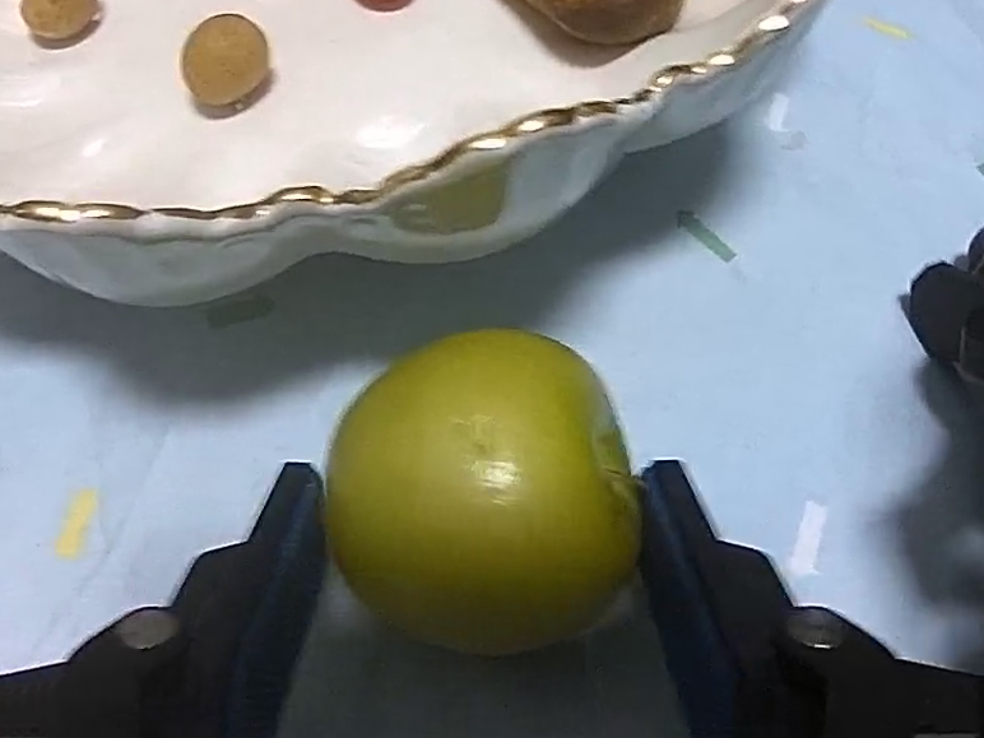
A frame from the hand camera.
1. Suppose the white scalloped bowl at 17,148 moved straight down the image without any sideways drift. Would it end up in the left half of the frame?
yes
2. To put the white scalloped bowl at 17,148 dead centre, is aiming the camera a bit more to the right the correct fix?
no
